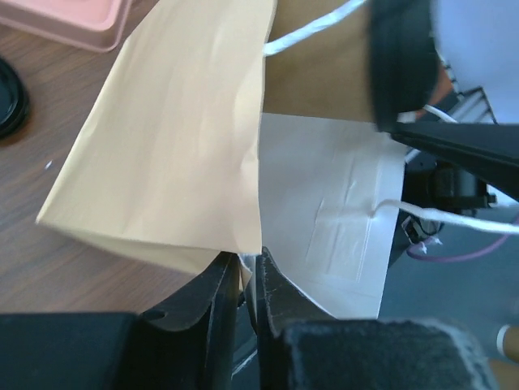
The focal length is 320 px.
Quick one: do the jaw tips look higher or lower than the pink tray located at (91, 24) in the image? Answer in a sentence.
The jaw tips are lower in the image.

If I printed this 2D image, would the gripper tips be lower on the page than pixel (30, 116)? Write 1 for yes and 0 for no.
1.

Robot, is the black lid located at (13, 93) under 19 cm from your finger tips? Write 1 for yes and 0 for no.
0

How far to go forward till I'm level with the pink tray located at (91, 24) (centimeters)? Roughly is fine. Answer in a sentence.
Ignoring sideways offset, the pink tray located at (91, 24) is ahead of the fingertips along the approach axis by 27 cm.

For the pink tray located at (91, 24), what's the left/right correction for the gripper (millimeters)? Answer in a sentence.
The TCP must translate sideways to align with the pink tray located at (91, 24), by 168 mm left.

